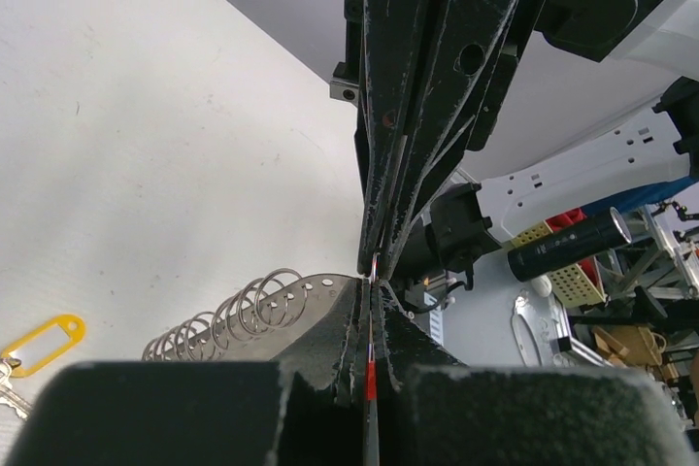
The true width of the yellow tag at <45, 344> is 2.2 centimetres.
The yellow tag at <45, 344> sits 26.8 centimetres from the camera.
